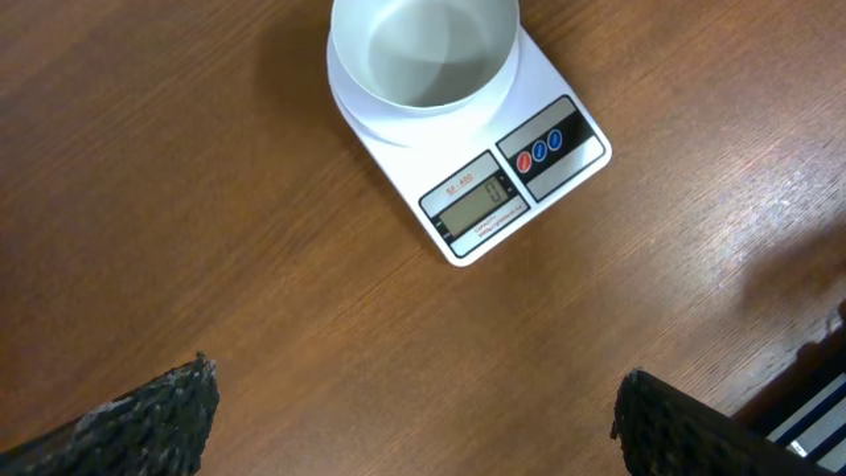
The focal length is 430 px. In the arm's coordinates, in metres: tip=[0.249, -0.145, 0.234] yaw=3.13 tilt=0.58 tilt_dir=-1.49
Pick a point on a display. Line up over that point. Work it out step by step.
Display: pixel (477, 205)
Spot straight below the gripper: (441, 318)
Error right in the picture ≈ 0.028 m
Error up in the picture ≈ 0.085 m
Picture right, in the arm's axes = (cos(yaw), sin(yaw)) = (cos(3.13), sin(3.13)) = (-1.000, 0.012)
Picture up, in the arm's axes = (-sin(yaw), cos(yaw)) = (-0.012, -1.000)
Move = error right · picture right + error up · picture up = 0.028 · (-1.000, 0.012) + 0.085 · (-0.012, -1.000) = (-0.029, -0.085) m
New position = tip + move = (0.249, -0.145) + (-0.029, -0.085) = (0.220, -0.230) m
Length of the move = √((-0.029)² + (-0.085)²) = 0.090 m
Lined up before moving (within 0.02 m)? 0.090 ≥ 0.02, so no
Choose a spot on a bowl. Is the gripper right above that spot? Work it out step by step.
Bowl: pixel (423, 60)
Spot straight below the gripper: (441, 318)
Error right in the picture ≈ -0.012 m
Error up in the picture ≈ 0.189 m
Picture right, in the arm's axes = (cos(yaw), sin(yaw)) = (cos(3.13), sin(3.13)) = (-1.000, 0.012)
Picture up, in the arm's axes = (-sin(yaw), cos(yaw)) = (-0.012, -1.000)
Move = error right · picture right + error up · picture up = -0.012 · (-1.000, 0.012) + 0.189 · (-0.012, -1.000) = (0.010, -0.189) m
New position = tip + move = (0.249, -0.145) + (0.010, -0.189) = (0.259, -0.334) m
Length of the move = √(0.010² + (-0.189)²) = 0.189 m
Lined up (within 0.02 m)? 0.189 ≥ 0.02, so no
